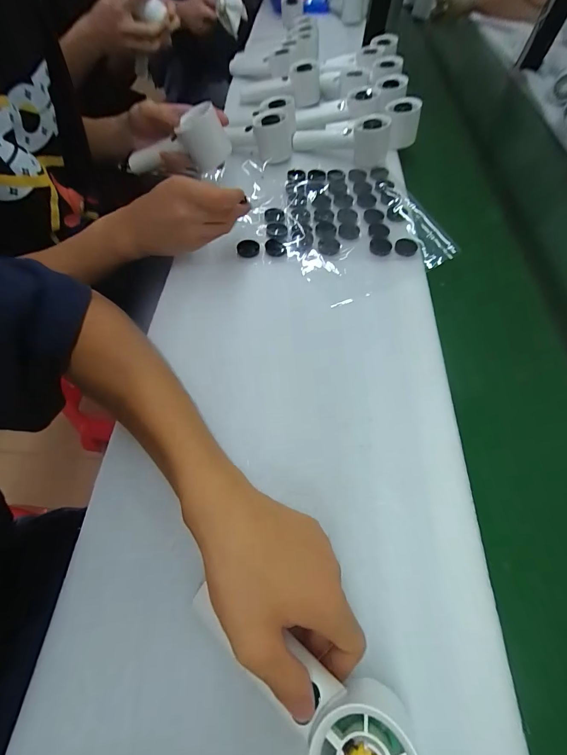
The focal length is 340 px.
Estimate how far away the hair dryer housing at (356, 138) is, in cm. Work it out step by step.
Edge pixels: (292, 149), (391, 127)
Real size: about 17.1 cm
Apparent size = sqrt((391 - 292)^2 + (149 - 127)^2) = 101 px
Distance from the camera = focal length * real size / apparent size = 340 * 17.1 / 101 = 57.6 cm
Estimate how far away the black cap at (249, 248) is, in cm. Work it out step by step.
Edge pixels: (236, 249), (259, 249)
Real size: about 3.2 cm
Apparent size = 259 - 236 = 23 px
Distance from the camera = focal length * real size / apparent size = 340 * 3.2 / 23 = 47.3 cm
